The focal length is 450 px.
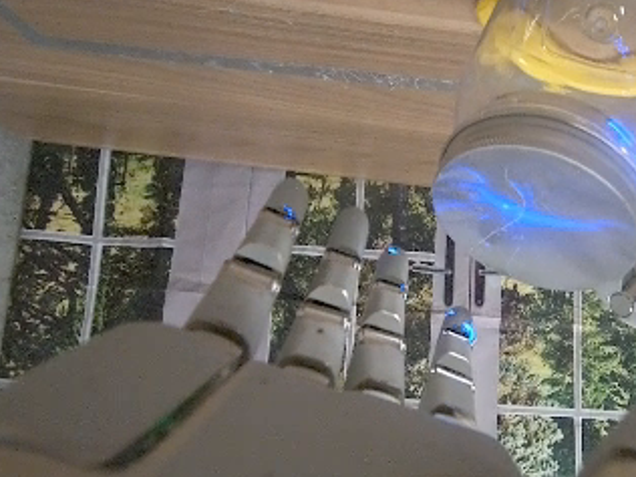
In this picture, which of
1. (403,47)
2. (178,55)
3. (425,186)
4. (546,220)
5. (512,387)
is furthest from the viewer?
(425,186)

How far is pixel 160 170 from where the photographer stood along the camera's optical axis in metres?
0.773

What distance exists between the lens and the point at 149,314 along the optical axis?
726mm

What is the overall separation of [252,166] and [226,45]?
0.934 ft

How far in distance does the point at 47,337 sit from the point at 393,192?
0.524m

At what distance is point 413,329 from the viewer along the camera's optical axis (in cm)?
62.1

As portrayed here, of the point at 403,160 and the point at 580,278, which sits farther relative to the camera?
the point at 403,160

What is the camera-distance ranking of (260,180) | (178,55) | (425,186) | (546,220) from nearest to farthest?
(546,220), (178,55), (425,186), (260,180)

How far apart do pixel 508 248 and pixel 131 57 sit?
0.438 metres

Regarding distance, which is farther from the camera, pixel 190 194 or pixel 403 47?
pixel 190 194

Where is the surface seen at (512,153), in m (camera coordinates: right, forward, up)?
(0.065, 0.144, 0.027)

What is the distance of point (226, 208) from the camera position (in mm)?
732

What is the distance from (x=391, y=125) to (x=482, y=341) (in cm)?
29.8

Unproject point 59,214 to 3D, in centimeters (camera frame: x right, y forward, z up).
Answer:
(-35.5, 79.4, 2.6)

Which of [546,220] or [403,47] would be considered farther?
[403,47]

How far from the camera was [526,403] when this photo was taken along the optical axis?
0.557 metres

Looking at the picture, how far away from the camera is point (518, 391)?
1.851 ft

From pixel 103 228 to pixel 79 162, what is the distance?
10.2 cm

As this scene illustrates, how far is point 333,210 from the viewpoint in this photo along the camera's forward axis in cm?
69.1

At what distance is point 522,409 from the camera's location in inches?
21.93

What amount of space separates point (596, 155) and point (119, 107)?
1.927ft

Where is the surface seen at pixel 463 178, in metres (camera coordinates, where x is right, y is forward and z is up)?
(0.054, 0.162, 0.021)

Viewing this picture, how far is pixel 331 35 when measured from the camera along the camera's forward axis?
0.396 m
